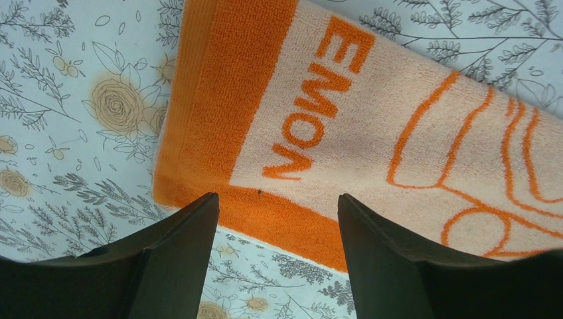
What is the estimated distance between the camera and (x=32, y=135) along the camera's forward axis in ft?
0.759

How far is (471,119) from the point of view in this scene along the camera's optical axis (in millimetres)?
170

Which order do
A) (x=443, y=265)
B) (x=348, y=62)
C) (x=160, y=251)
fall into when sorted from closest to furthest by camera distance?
(x=443, y=265) → (x=160, y=251) → (x=348, y=62)

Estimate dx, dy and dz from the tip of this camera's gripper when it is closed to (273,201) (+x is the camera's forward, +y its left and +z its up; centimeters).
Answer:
(6.3, 0.4, -1.0)

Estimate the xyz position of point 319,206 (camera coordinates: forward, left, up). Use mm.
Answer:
(210, -27, -33)

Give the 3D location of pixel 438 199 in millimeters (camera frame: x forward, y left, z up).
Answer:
(193, -106, -26)

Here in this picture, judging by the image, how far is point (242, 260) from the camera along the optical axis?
0.255 metres

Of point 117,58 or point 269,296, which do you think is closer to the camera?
point 117,58

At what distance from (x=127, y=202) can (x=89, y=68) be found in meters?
0.111

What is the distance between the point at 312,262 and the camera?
24.1 centimetres

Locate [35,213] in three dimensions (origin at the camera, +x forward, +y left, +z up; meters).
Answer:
(0.268, 0.234, -0.049)

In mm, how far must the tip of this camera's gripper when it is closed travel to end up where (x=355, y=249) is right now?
49

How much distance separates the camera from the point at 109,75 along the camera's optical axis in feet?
0.662

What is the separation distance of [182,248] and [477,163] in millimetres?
180

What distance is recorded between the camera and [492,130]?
171 mm

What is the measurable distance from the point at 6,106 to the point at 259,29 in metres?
0.218

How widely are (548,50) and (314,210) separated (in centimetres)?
16.8

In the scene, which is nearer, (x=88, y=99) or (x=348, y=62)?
(x=348, y=62)

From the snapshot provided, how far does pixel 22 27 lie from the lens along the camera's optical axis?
197 mm

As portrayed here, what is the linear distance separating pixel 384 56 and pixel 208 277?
23.8cm

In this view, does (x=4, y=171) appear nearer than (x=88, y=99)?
No

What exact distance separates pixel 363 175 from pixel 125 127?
18.0 centimetres

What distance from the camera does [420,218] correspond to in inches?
7.94

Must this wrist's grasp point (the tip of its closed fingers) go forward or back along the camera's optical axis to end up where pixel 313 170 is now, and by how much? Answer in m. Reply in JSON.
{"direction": "forward", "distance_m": 0.045}

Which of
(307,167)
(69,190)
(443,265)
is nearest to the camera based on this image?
(443,265)

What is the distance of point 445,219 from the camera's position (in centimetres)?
19.9

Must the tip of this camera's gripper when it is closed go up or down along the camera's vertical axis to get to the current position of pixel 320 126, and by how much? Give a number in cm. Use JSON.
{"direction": "up", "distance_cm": 4.2}
